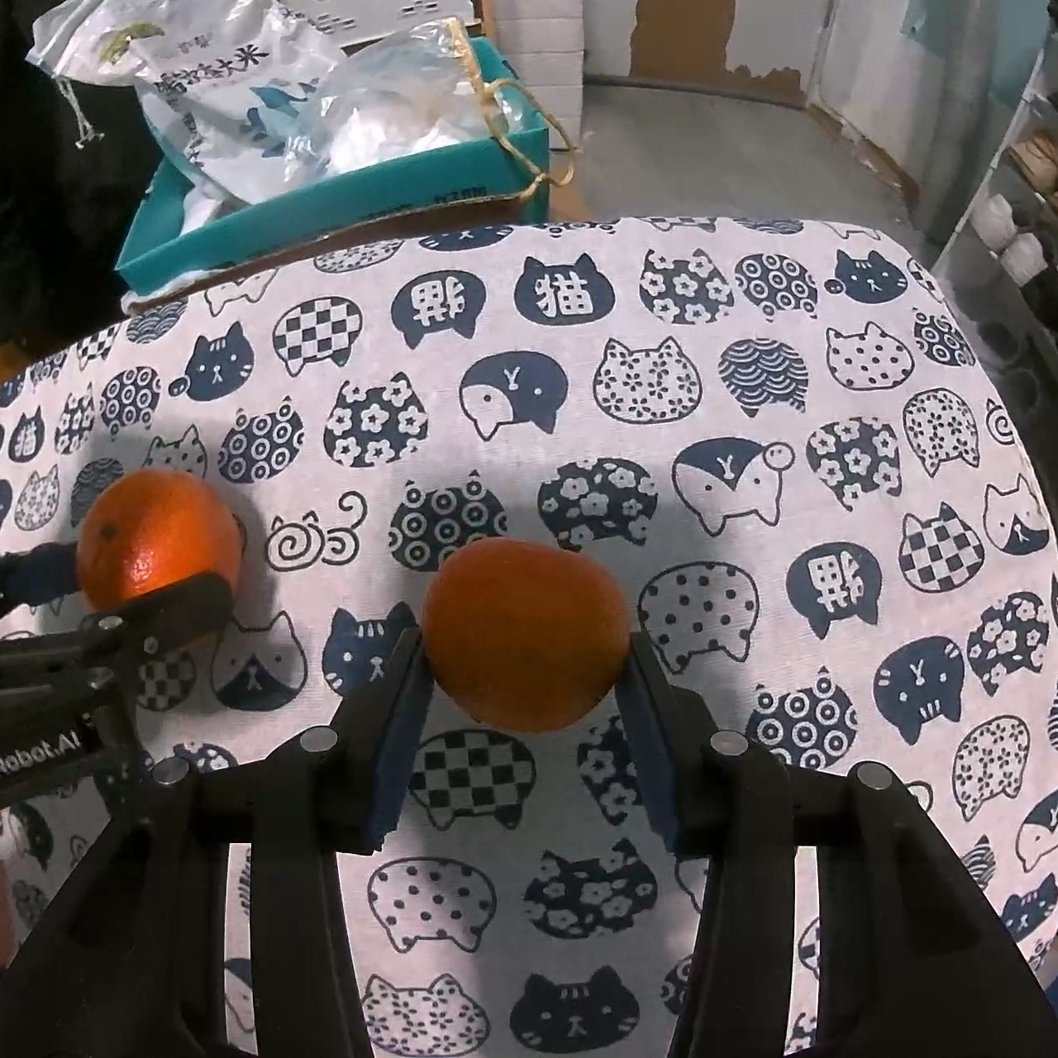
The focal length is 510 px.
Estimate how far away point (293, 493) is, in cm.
18.0
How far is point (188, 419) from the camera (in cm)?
19.0
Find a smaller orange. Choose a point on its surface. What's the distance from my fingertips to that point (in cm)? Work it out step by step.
Where the fingertips would meet: at (526, 659), depth ≈ 12.9 cm
Smaller orange: at (526, 633), depth ≈ 9.4 cm
Ahead = object depth − fingertip depth = 9.4 − 12.9 = -3.5 cm
Right of the fingertips ≈ 0.0 cm
Down from the fingertips ≈ -1.5 cm
Distance = √(ahead² + right² + down²) = √((-3.5)² + 0.0² + (-1.5)²) = 3.8 cm
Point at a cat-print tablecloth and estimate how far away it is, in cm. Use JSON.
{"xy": [710, 381], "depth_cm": 18.2}
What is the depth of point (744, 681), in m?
0.15
